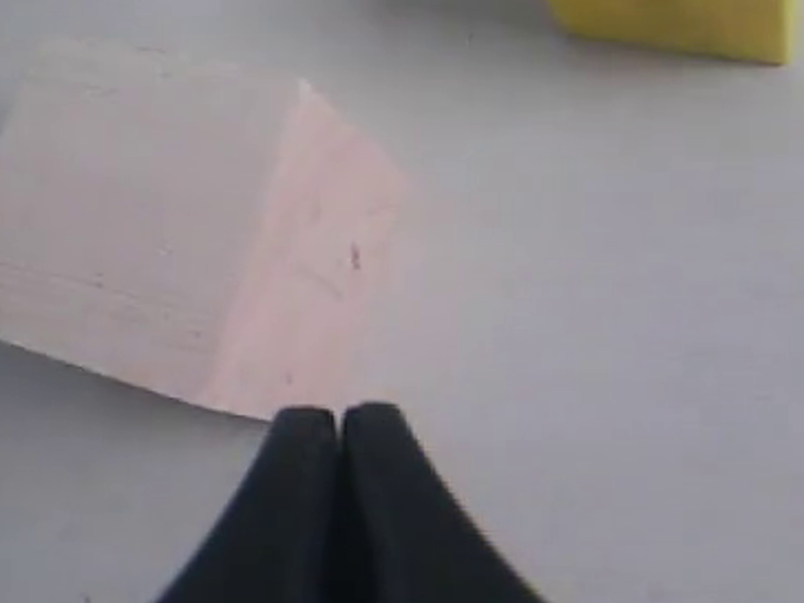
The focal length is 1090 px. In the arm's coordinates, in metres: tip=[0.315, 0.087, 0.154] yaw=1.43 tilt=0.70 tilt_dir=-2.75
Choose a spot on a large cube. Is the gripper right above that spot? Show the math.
Large cube: at (180, 228)
Spot straight below the gripper: (589, 469)
Error right in the picture ≈ -0.081 m
Error up in the picture ≈ 0.053 m
Picture right, in the arm's axes = (cos(yaw), sin(yaw)) = (cos(1.43), sin(1.43)) = (0.140, 0.990)
Picture up, in the arm's axes = (-sin(yaw), cos(yaw)) = (-0.990, 0.140)
Move = error right × picture right + error up × picture up = -0.081 × (0.140, 0.990) + 0.053 × (-0.990, 0.140) = (-0.064, -0.073) m
New position = tip + move = (0.315, 0.087) + (-0.064, -0.073) = (0.251, 0.014) m
Length of the move = √((-0.064)² + (-0.073)²) = 0.097 m
Lined up (within 0.02 m)? 0.097 ≥ 0.02, so no
